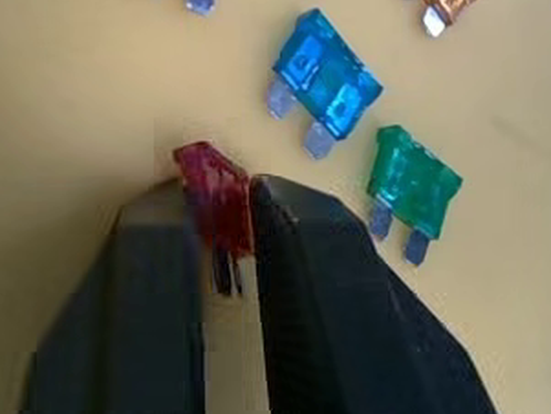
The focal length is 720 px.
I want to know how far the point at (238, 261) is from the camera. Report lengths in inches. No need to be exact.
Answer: The depth is 4 in.
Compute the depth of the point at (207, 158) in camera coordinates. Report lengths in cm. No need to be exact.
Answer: The point at (207, 158) sits about 10 cm away.
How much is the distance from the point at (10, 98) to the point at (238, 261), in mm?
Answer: Close to 41 mm.
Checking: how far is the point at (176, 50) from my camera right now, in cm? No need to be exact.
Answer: Around 10 cm.
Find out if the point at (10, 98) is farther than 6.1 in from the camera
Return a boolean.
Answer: False
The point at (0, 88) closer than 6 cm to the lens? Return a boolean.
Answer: False
